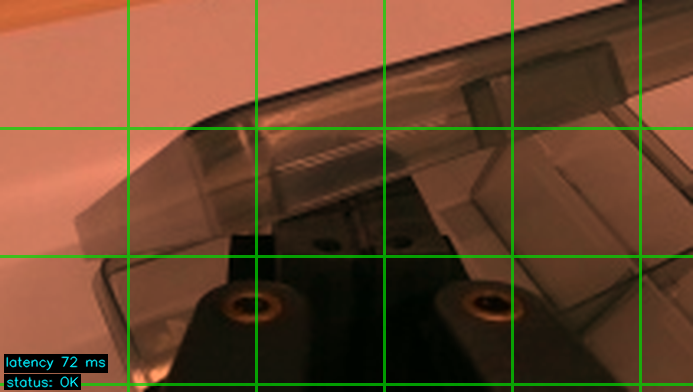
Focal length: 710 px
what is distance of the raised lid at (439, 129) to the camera The depth is 90 mm.
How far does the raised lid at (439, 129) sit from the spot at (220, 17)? approx 246 mm
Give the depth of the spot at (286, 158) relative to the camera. About 83 mm.
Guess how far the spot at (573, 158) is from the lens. The camera is 275 mm from the spot at (573, 158).
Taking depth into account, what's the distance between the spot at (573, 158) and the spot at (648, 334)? Just about 76 mm.
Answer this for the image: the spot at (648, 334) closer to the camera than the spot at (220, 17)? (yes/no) yes
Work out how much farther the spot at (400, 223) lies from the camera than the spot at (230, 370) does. That's about 25 mm.
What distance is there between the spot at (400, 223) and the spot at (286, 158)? Just about 17 mm.
